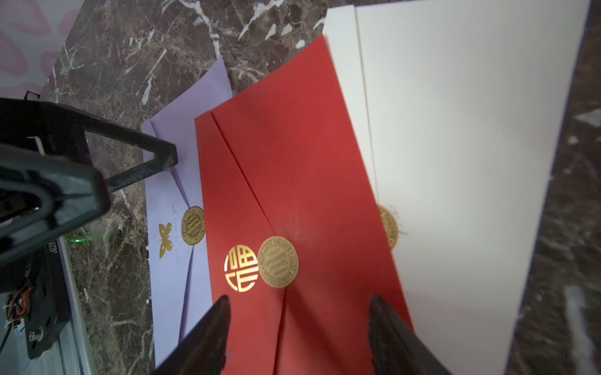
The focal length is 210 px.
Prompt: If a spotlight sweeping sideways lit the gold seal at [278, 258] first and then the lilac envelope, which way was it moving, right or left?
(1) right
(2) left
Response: (2) left

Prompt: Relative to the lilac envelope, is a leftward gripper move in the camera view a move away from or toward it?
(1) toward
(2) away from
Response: (1) toward

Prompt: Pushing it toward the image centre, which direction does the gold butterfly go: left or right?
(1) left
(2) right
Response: (2) right

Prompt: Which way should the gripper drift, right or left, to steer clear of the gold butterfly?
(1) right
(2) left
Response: (1) right

